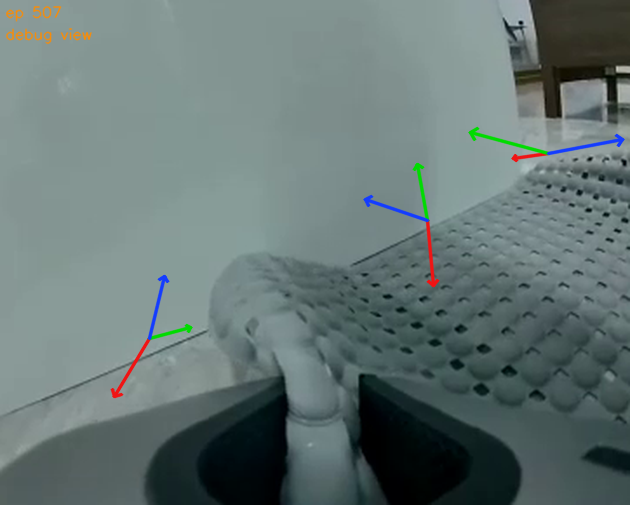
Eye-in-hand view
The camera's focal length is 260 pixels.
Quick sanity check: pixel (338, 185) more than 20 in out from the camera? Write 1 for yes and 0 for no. 0
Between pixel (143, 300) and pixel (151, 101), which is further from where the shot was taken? Pixel (143, 300).
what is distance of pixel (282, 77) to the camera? Approximately 9.5 in.
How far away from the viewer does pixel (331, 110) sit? Approximately 10.5 in.
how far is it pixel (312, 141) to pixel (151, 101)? Approximately 6.7 in.
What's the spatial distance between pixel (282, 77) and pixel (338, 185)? Approximately 5.2 in.
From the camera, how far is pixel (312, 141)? Approximately 10.8 in.
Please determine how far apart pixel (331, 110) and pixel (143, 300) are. Approximately 12.2 in.
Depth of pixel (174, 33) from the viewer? Approximately 7.7 in.
